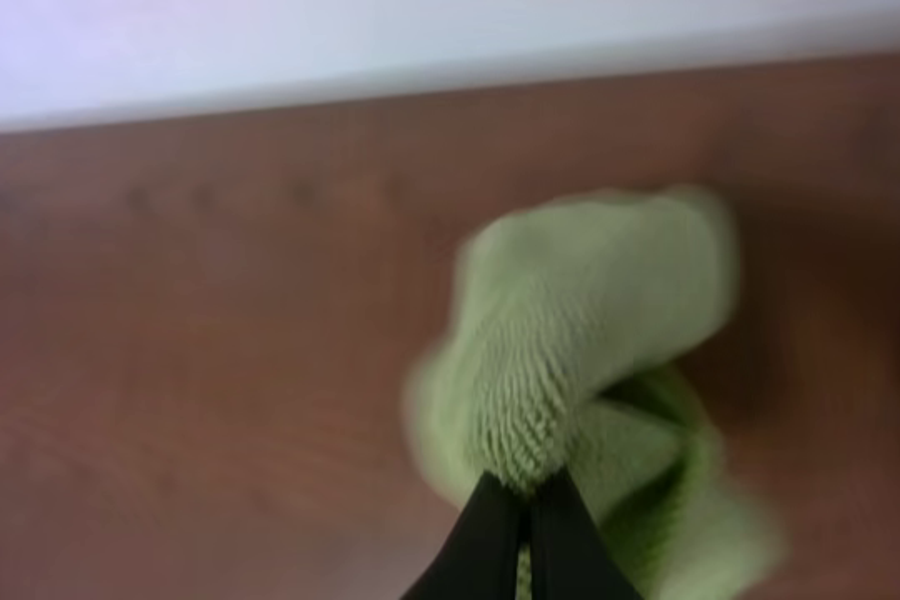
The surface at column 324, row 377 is 0.0 cm above the table.
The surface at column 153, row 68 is 2.5 cm above the table.
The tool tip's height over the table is 22.5 cm.
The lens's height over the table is 32.2 cm.
